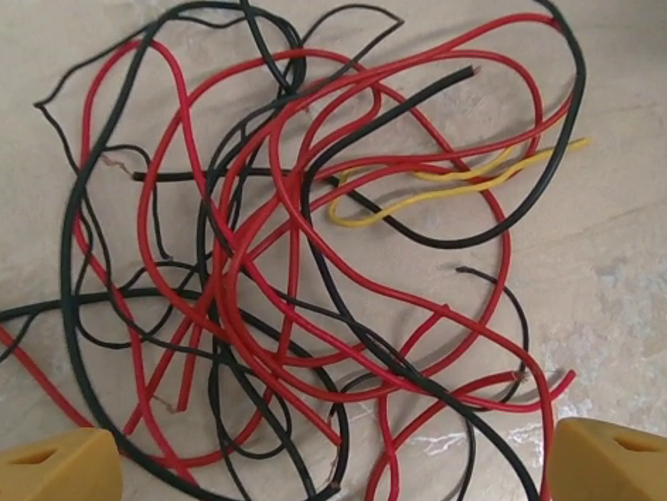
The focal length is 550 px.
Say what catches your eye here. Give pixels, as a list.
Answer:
- cables [303, 265]

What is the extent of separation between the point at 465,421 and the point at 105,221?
6.13 inches

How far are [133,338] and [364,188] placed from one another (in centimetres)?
10.6

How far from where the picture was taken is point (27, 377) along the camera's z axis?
189mm

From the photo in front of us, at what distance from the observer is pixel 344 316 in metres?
0.20

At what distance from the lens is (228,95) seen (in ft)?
0.74

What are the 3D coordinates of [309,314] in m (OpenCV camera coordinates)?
(-0.009, 0.024, 0.210)

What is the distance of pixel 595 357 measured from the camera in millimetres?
225

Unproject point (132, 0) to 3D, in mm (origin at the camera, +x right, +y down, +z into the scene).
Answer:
(-85, -106, 231)

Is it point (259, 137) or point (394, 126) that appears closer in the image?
point (259, 137)

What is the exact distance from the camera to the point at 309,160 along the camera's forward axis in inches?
8.49

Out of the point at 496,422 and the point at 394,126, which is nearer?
the point at 496,422

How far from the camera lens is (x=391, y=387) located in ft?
0.66

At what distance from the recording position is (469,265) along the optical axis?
22.6 cm

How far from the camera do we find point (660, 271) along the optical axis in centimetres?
23.9

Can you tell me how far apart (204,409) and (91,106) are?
0.13 metres

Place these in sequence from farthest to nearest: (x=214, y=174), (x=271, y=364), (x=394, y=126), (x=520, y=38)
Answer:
(x=520, y=38), (x=394, y=126), (x=214, y=174), (x=271, y=364)

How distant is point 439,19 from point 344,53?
0.164 ft
